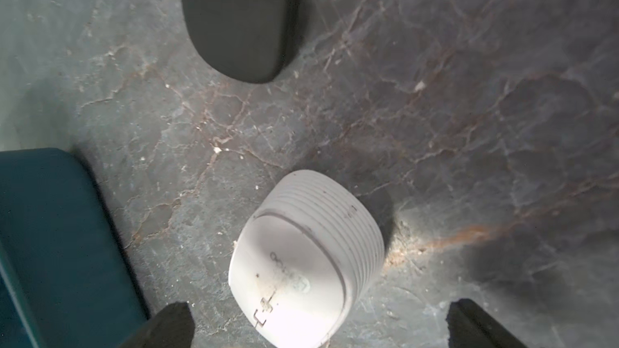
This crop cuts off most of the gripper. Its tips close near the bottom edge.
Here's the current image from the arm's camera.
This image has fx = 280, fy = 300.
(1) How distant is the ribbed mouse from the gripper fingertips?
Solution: 0.7 inches
